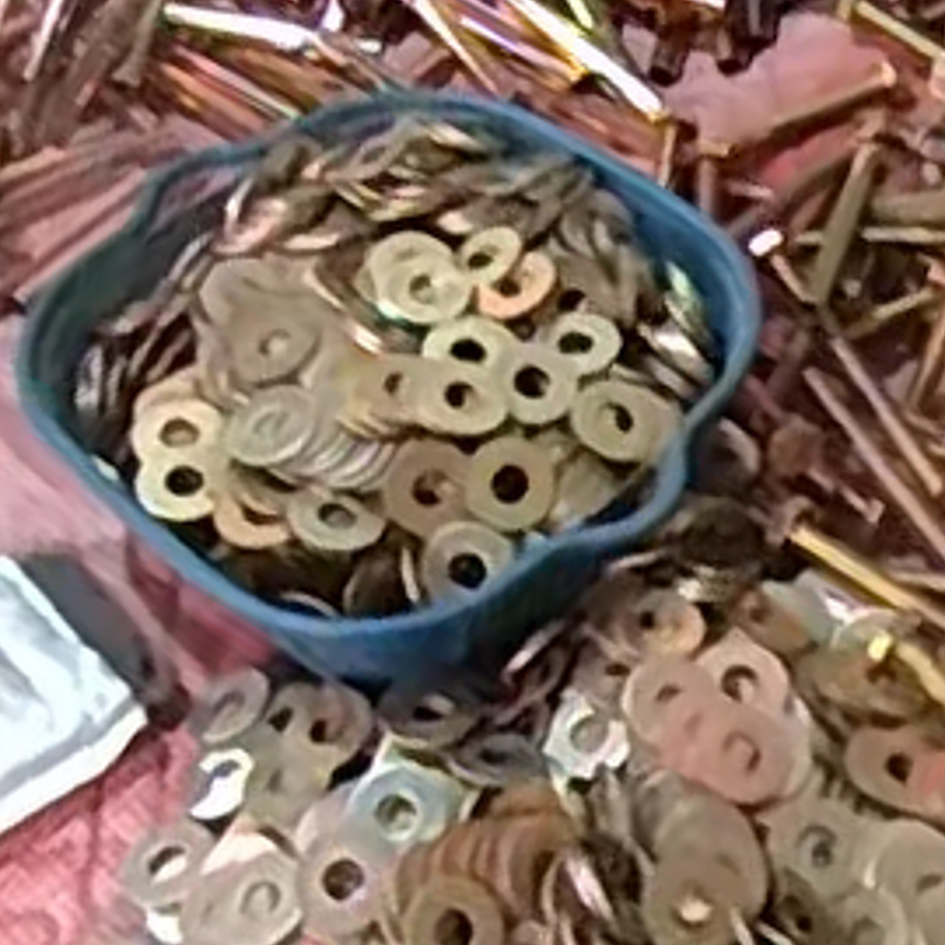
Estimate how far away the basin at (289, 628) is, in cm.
59.0
